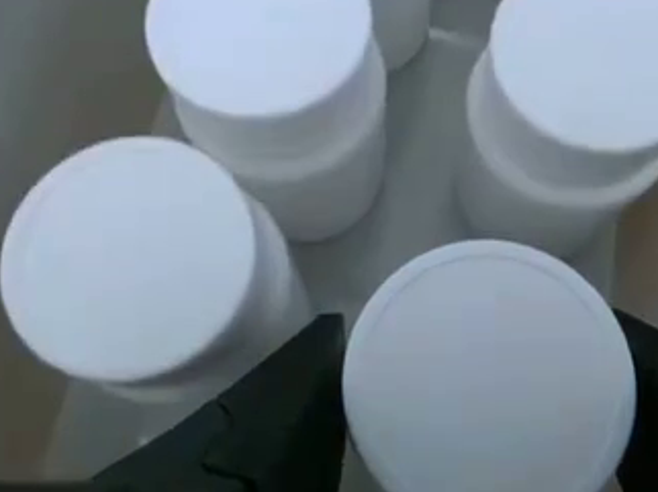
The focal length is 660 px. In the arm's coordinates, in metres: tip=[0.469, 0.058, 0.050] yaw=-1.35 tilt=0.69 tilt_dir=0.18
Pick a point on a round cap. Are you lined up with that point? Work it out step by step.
Round cap: at (379, 395)
Spot straight below the gripper: (463, 331)
Error right in the picture ≈ -0.013 m
Error up in the picture ≈ -0.012 m
Picture right, in the arm's axes = (cos(yaw), sin(yaw)) = (cos(-1.35), sin(-1.35)) = (0.219, -0.976)
Picture up, in the arm's axes = (-sin(yaw), cos(yaw)) = (0.976, 0.219)
Move = error right × picture right + error up × picture up = -0.013 × (0.219, -0.976) + (-0.012) × (0.976, 0.219) = (-0.015, 0.010) m
New position = tip + move = (0.469, 0.058) + (-0.015, 0.010) = (0.454, 0.068) m
Distance to move = √((-0.015)² + 0.010²) = 0.018 m
Lined up (within 0.02 m)? 0.018 < 0.02, so yes
